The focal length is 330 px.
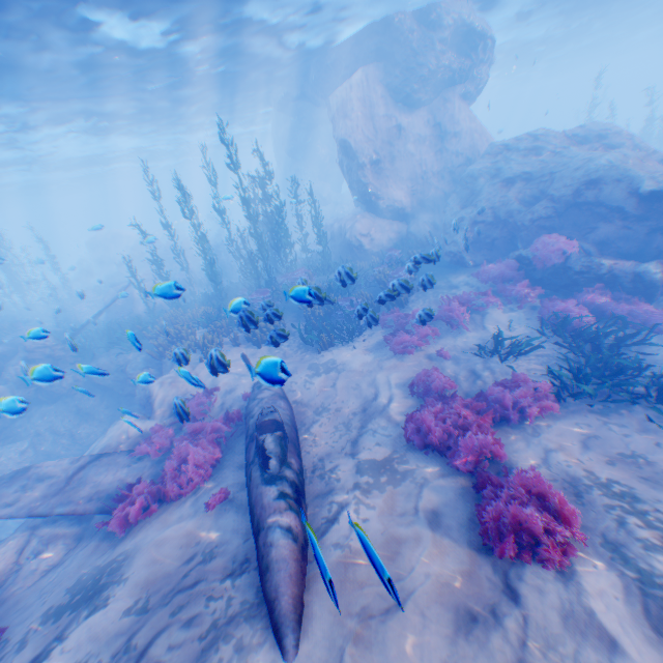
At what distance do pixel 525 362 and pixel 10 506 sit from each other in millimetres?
12872

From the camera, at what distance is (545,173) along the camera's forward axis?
14070mm

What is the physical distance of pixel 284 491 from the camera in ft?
18.0

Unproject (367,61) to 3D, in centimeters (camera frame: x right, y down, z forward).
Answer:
(208, -1568, 1927)

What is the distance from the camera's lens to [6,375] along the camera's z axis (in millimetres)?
14633

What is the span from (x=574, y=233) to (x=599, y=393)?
7352 mm

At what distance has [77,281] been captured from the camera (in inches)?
1702

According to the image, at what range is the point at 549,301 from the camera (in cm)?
1069

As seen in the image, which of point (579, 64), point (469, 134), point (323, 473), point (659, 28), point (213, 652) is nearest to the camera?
point (213, 652)

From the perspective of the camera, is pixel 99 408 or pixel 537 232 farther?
pixel 99 408

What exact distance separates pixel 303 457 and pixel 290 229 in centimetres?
3121

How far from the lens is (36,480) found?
7961mm

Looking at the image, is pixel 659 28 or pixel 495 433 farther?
pixel 659 28

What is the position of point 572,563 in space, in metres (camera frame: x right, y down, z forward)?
(2.89, 2.77, 3.97)

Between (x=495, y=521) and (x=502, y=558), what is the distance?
402 millimetres

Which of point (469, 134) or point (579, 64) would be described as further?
point (579, 64)

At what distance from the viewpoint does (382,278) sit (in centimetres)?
1536

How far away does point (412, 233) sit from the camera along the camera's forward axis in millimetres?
18141

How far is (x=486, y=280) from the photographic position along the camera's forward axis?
486 inches

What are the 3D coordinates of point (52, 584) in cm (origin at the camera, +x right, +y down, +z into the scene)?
(-520, 472, 618)

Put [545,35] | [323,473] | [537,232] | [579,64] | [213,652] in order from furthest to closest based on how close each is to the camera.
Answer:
[579,64]
[545,35]
[537,232]
[323,473]
[213,652]

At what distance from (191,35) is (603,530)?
71.7ft

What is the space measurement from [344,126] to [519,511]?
64.4 ft
